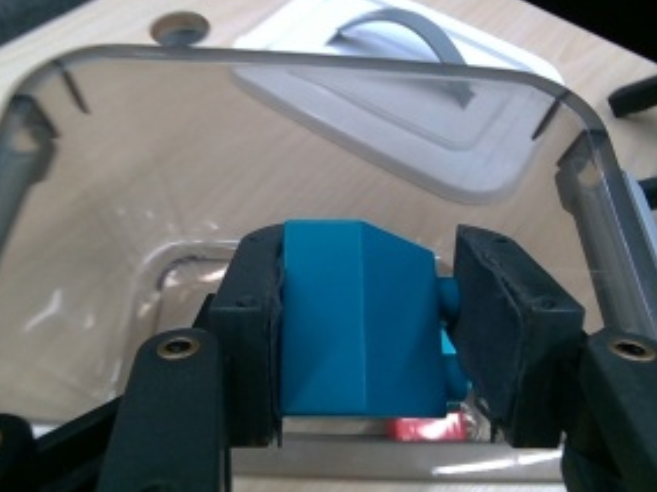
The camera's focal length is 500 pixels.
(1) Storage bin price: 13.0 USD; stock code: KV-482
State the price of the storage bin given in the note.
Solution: 13.0 USD
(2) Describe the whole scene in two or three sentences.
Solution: A black two-jaw gripper is holding a teal-blue block over a transparent plastic container. The container sits on a light wood-grain table, and a pale lid-like object with a grey handle lies behind it. Something red is partly visible below the block.
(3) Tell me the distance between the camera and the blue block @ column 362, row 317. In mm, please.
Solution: 90 mm
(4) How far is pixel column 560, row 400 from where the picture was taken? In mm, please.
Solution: 77 mm
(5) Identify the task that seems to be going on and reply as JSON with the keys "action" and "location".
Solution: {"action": "holding a block in a gripper, likely to pick it up or put it down", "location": "above a clear plastic container"}
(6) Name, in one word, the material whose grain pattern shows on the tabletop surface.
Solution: Wood
